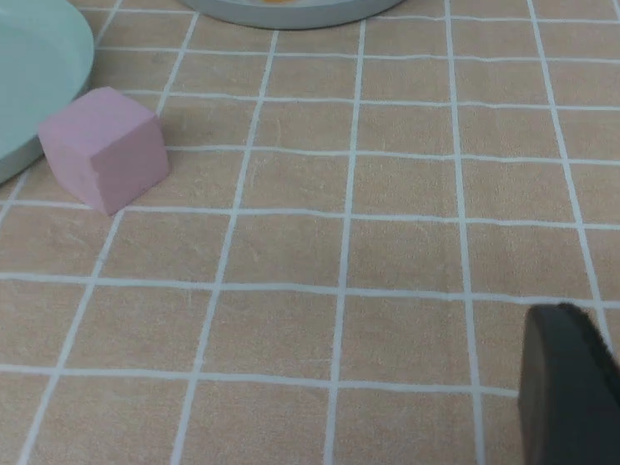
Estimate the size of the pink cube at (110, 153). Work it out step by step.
True span ≈ 4.7 cm
Edges: (76, 100), (138, 196)
Span in pixels = √((138 − 76)² + (196 − 100)²) = 114 px
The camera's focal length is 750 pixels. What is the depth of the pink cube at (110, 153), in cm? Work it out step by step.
Depth = focal length × true span ÷ span in pixels = 750 × 4.7 ÷ 114 = 30.9 cm
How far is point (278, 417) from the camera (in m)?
0.25
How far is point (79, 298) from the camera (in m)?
0.29
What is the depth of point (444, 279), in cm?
29.2
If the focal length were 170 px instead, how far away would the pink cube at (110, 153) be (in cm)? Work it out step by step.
Depth = focal length × true span ÷ span in pixels = 170 × 4.7 ÷ 114 = 7.0 cm
